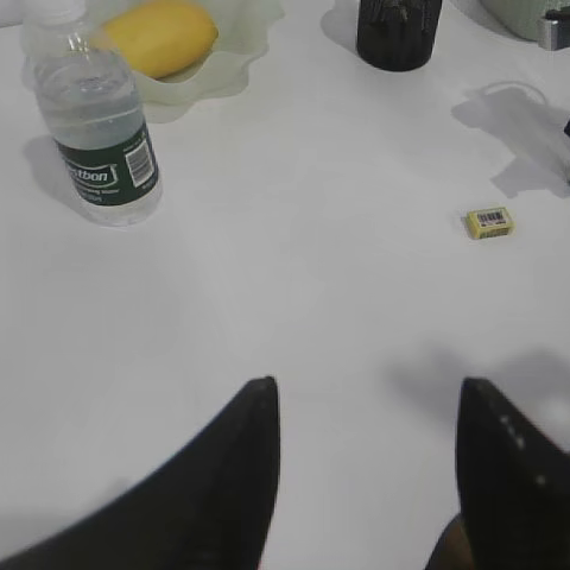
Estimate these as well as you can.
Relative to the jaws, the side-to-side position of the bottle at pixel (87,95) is 164 millimetres to the left.
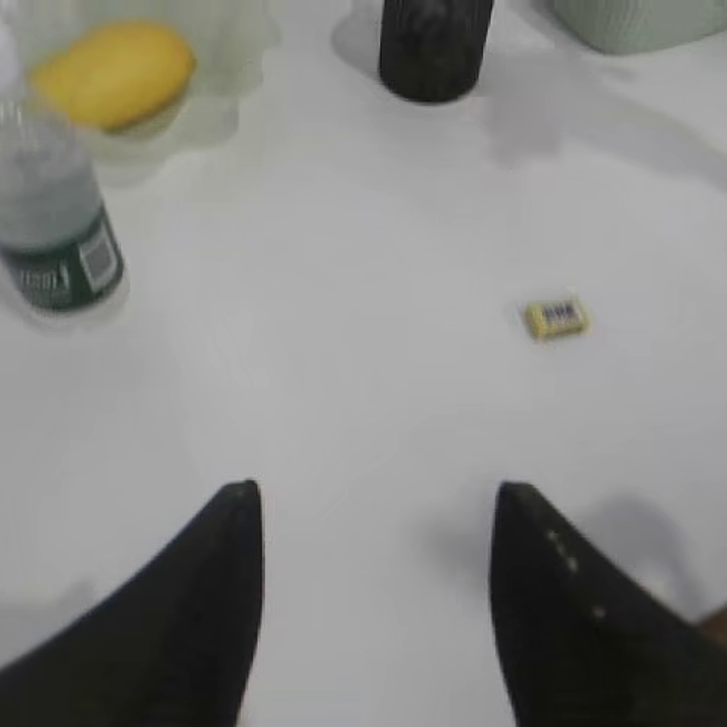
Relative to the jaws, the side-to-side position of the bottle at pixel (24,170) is 156 millimetres to the left.
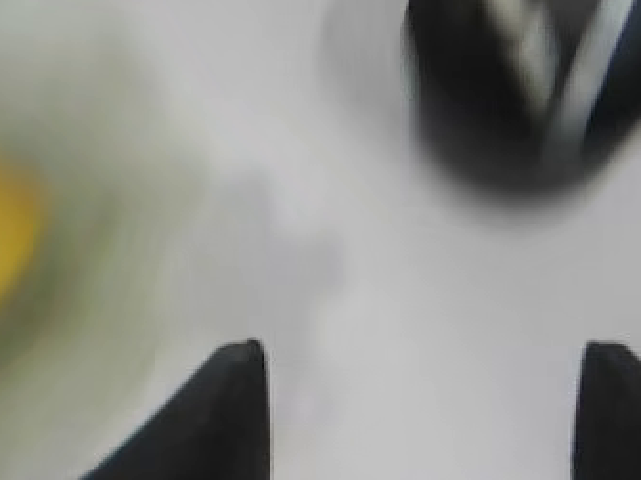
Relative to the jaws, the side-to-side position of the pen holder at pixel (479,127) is 20 millimetres to the right.
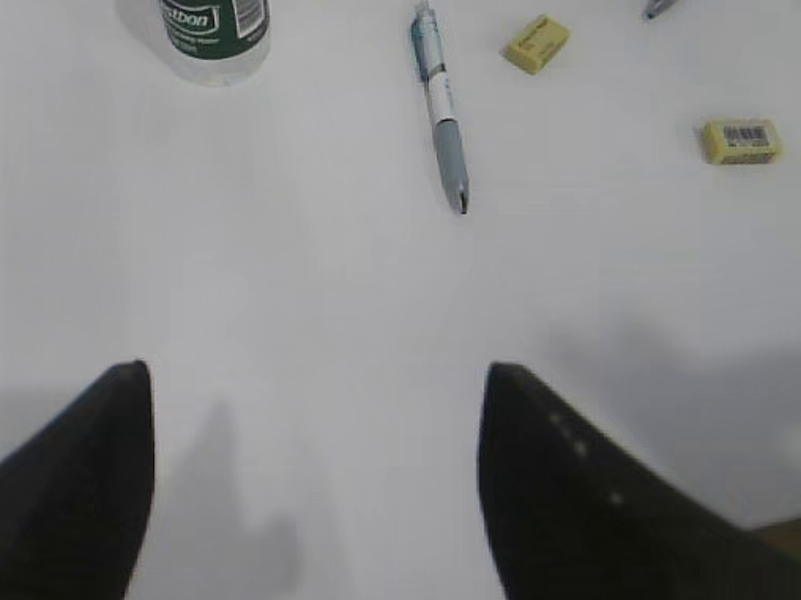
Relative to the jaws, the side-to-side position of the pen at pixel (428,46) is 69 millimetres to the right.
